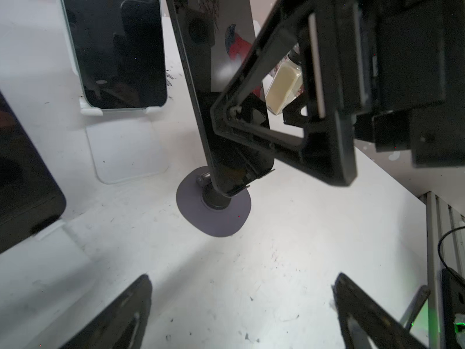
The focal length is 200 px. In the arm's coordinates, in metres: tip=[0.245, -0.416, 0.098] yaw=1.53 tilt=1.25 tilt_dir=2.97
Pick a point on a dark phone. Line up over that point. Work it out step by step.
Dark phone: pixel (115, 29)
Going straight down, the gripper lands at: (199, 317)
Offset right in the picture ≈ -0.117 m
Offset up in the picture ≈ 0.164 m
Picture right, in the arm's axes = (cos(yaw), sin(yaw)) = (cos(1.53), sin(1.53)) = (0.041, 0.999)
Picture up, in the arm's axes = (-sin(yaw), cos(yaw)) = (-0.999, 0.041)
Move = offset right * picture right + offset up * picture up = -0.117 * (0.041, 0.999) + 0.164 * (-0.999, 0.041) = (-0.169, -0.110) m
Goal = tip + move = (0.245, -0.416) + (-0.169, -0.110) = (0.076, -0.526) m
Distance to move = sqrt((-0.169)^2 + (-0.110)^2) = 0.202 m
Lined up before the move (within 0.02 m)? 0.202 >= 0.02, so no
